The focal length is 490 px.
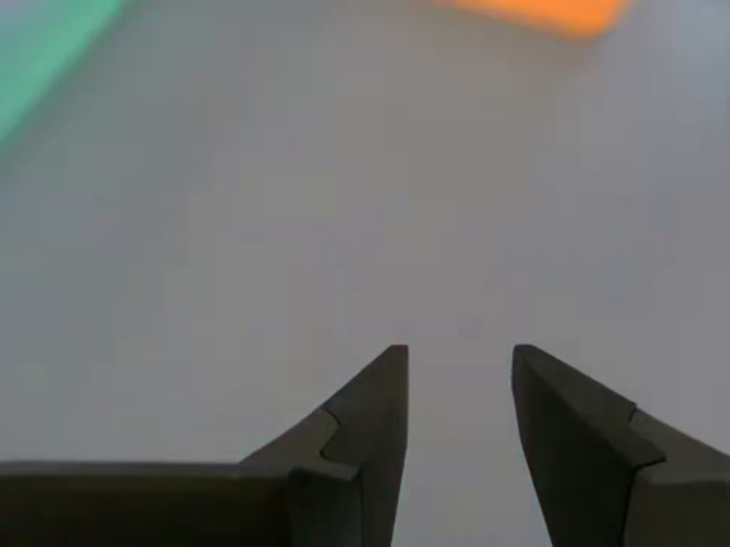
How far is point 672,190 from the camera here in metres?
0.287

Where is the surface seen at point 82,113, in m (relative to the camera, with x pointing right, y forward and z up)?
(-0.161, 0.299, 0.092)

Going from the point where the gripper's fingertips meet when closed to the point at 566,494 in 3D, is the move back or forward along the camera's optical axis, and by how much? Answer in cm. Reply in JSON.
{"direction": "back", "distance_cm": 3.3}

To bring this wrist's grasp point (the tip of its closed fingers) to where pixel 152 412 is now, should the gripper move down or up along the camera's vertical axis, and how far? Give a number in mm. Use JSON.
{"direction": "down", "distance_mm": 44}

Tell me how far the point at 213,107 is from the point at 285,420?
18.9cm

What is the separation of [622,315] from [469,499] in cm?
12.8

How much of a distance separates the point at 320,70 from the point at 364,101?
0.036 m

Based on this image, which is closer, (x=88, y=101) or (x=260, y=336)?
(x=260, y=336)

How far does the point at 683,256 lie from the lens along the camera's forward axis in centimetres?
27.0

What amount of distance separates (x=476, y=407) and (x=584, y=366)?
62 millimetres

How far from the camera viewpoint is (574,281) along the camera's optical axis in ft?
0.862

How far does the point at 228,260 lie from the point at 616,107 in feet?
0.863

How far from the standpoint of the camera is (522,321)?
0.831ft

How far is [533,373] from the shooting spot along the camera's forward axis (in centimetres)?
8.7

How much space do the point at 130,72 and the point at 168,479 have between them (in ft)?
1.092

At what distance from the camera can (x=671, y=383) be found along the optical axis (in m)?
0.241

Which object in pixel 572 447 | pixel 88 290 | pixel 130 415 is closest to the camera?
pixel 572 447

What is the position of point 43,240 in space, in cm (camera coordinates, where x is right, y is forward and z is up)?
(-16.3, 26.7, 1.7)

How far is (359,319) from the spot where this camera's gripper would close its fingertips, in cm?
14.7

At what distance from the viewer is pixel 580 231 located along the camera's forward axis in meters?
0.275

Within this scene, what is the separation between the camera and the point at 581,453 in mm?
69

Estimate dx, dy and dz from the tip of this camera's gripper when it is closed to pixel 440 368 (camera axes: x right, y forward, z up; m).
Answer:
(0.017, 0.136, -0.027)

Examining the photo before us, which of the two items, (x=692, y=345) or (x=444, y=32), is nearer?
(x=692, y=345)

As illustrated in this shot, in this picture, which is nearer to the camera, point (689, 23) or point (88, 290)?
point (88, 290)

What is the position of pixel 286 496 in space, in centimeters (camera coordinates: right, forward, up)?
(-0.5, 3.5, -1.6)

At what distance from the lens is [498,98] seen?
311 millimetres

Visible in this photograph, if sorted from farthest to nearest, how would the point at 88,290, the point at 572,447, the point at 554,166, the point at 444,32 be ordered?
the point at 444,32 > the point at 554,166 > the point at 88,290 > the point at 572,447
